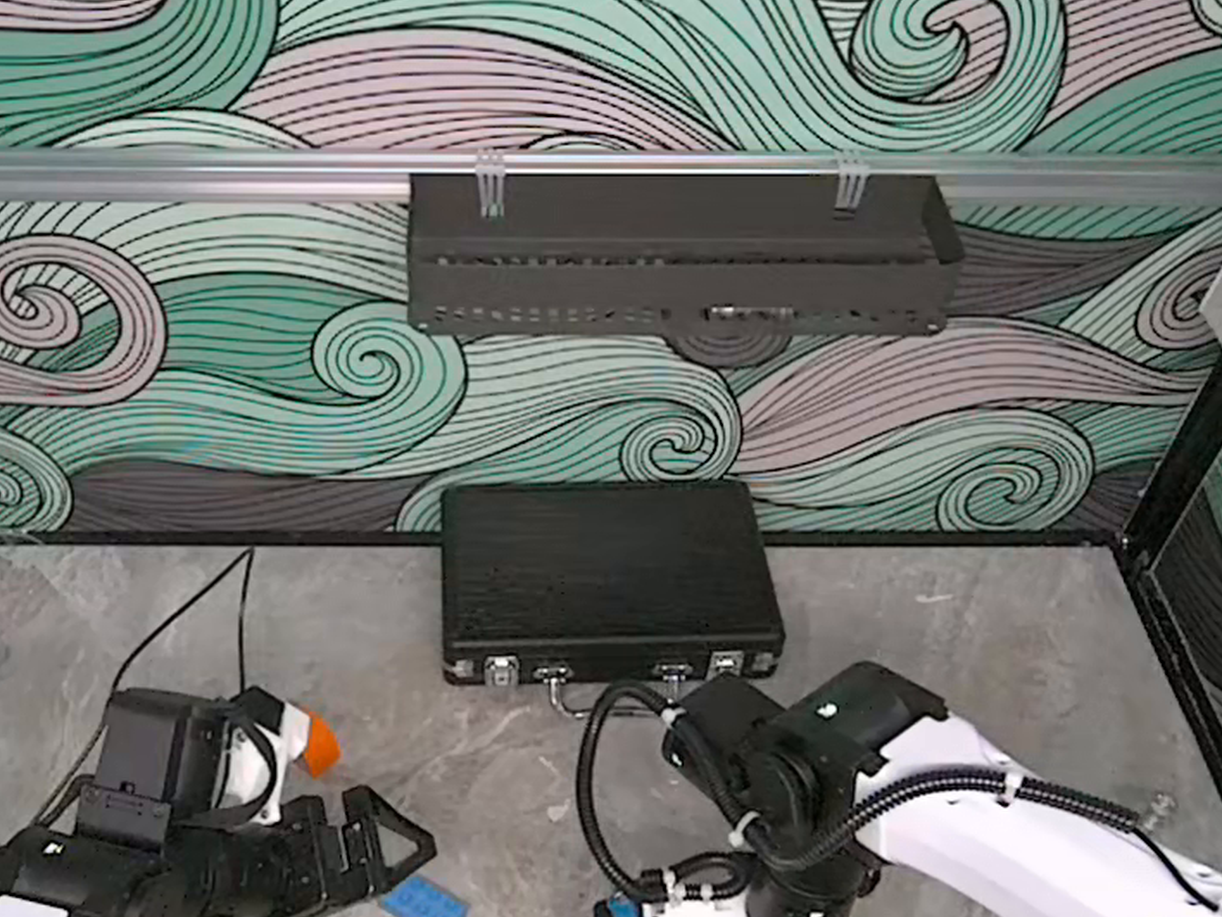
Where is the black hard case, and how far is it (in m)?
(534, 579), 1.126 m
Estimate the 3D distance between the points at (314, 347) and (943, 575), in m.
0.64
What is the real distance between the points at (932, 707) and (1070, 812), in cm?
8.4
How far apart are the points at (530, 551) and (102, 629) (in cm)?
40.8
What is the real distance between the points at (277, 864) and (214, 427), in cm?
59.2
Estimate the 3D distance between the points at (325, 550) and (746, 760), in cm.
70.3
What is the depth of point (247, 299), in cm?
108.3
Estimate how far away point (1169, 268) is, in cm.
105.5
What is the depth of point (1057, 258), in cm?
104.1
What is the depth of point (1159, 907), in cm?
49.2
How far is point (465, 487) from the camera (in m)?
1.22
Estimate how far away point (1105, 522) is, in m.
1.28
